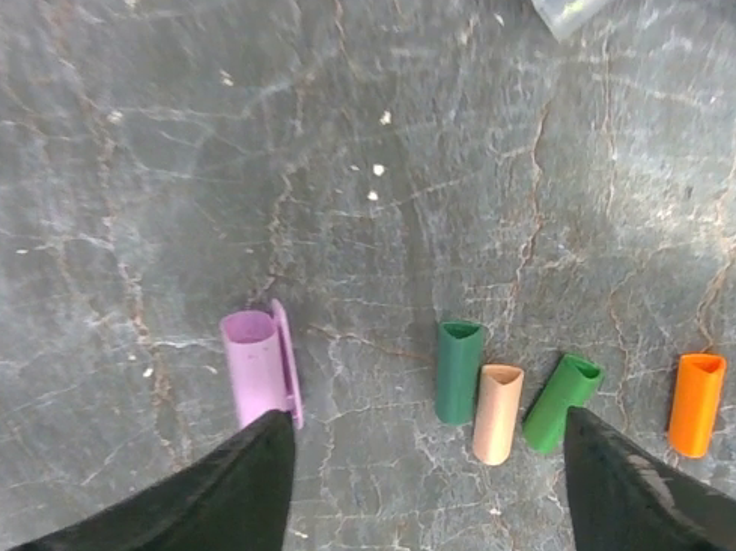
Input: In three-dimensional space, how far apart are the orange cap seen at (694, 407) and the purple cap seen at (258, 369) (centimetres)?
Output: 12.6 centimetres
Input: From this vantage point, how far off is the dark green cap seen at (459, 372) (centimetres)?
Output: 19.0 centimetres
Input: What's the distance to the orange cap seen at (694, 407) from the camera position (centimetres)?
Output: 19.0 centimetres
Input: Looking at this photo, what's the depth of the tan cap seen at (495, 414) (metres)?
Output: 0.194 metres
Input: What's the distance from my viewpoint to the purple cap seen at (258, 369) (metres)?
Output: 0.181 metres
